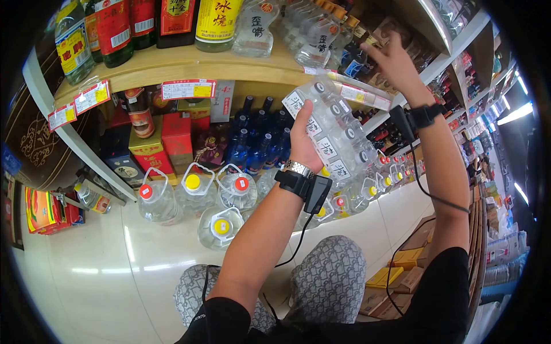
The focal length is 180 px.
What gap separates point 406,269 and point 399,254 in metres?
0.190

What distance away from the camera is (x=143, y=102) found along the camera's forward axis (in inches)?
12.79

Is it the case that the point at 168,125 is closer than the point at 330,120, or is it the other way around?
the point at 330,120

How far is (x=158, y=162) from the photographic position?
512mm

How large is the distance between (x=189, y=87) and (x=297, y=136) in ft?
0.669

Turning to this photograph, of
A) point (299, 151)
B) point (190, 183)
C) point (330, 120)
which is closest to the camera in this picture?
point (330, 120)

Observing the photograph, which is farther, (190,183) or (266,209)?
(190,183)

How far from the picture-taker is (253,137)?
2.329 ft

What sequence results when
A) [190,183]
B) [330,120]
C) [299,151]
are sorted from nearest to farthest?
[330,120] → [299,151] → [190,183]

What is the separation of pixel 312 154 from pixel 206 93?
0.724 ft

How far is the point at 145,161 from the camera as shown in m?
0.469

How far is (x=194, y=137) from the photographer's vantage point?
0.591m

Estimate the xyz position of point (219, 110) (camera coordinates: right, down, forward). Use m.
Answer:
(-0.186, -0.233, 0.590)

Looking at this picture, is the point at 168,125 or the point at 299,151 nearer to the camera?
the point at 299,151

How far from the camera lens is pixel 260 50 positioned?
26.2cm

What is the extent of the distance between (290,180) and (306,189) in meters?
0.034

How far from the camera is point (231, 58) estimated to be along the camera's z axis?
246 mm

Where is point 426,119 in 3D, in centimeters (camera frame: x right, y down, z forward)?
(24.9, -8.8, 18.8)

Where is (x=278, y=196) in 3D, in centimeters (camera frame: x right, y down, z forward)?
(1.2, 3.9, 31.0)

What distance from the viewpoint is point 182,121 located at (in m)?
0.440

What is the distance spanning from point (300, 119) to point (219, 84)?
0.332 meters

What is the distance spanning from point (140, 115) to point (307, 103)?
15.42 inches

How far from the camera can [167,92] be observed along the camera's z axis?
0.229 metres
